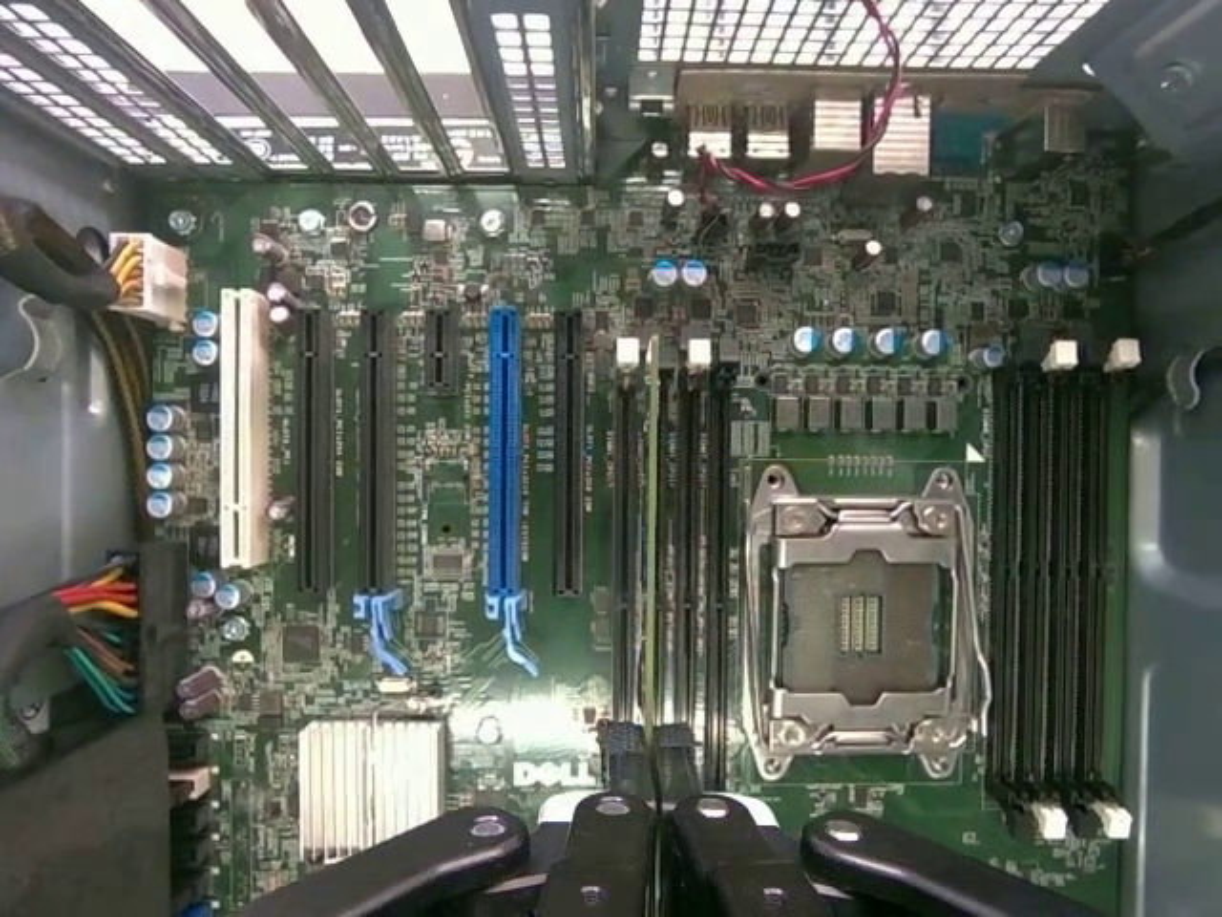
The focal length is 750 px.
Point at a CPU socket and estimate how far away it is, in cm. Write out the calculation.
Location: (863, 658)
Edge pixels: (864, 498), (866, 752)
Span in pixels = sqrt((866 - 864)^2 + (752 - 498)^2) = 254 px
True span: about 8.3 cm
Distance = focal length * true span / span in pixels = 750 * 8.3 / 254 = 24.5 cm
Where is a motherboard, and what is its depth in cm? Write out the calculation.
Location: (531, 469)
Edge pixels: (159, 524), (1121, 524)
Span in pixels = 1121 - 159 = 962 px
True span: about 31.7 cm
Distance = focal length * true span / span in pixels = 750 * 31.7 / 962 = 24.7 cm
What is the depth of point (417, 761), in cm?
23.8
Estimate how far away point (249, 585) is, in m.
0.24
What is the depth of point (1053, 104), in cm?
22.2
